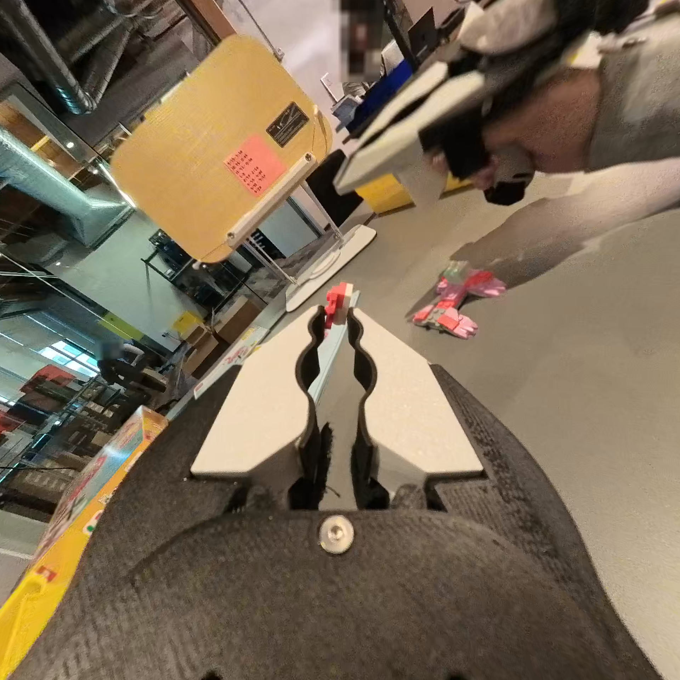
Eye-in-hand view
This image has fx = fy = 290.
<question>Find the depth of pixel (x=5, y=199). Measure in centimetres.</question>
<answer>From the lens, pixel (x=5, y=199) is about 377.2 cm away.</answer>
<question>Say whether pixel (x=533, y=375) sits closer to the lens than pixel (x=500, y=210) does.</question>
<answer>yes</answer>
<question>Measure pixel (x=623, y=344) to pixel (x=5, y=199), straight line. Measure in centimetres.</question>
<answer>distance from pixel (x=623, y=344) to pixel (x=5, y=199) is roughly 612.3 cm</answer>
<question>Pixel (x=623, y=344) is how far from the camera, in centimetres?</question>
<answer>The camera is separated from pixel (x=623, y=344) by 14.8 cm.</answer>
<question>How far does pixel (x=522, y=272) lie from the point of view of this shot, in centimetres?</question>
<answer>From the lens, pixel (x=522, y=272) is about 22.6 cm away.</answer>
